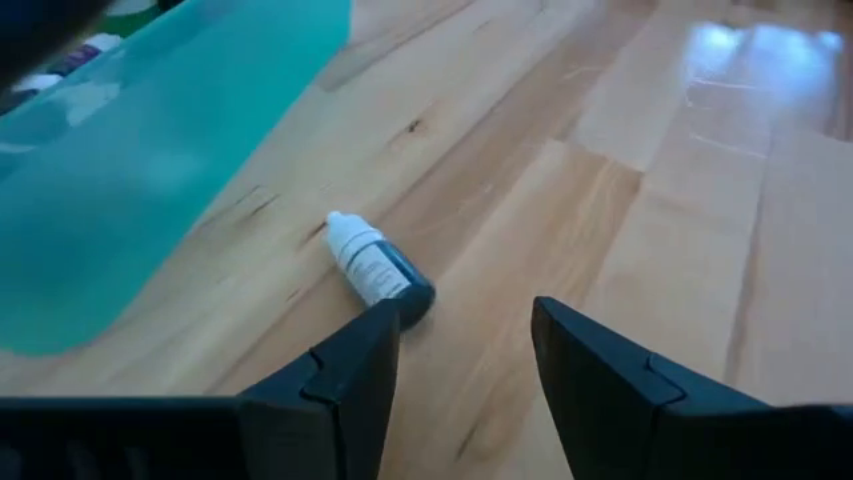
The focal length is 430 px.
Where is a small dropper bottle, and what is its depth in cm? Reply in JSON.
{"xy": [383, 275], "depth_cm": 12.5}
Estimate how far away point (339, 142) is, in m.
0.197
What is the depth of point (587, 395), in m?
0.077
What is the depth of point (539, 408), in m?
0.118
